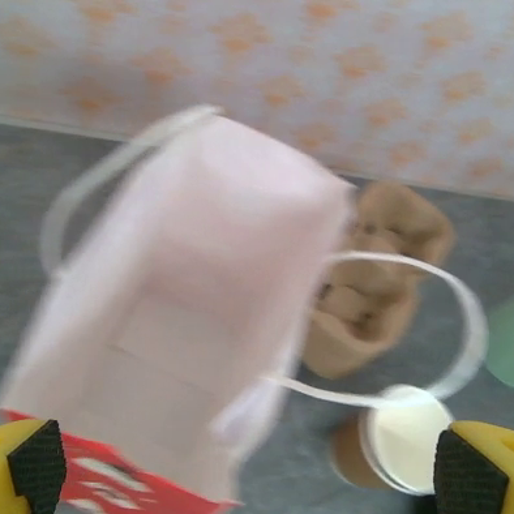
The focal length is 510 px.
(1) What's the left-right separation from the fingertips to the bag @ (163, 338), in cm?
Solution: 8.6 centimeters to the left
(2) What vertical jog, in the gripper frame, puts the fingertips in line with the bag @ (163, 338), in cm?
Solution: 22.9 centimeters down
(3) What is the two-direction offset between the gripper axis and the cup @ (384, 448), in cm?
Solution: 11.3 centimeters to the right and 25.9 centimeters down
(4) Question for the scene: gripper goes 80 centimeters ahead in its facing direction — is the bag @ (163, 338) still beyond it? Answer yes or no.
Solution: no
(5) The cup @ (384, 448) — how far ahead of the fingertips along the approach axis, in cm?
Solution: 24.6 centimeters
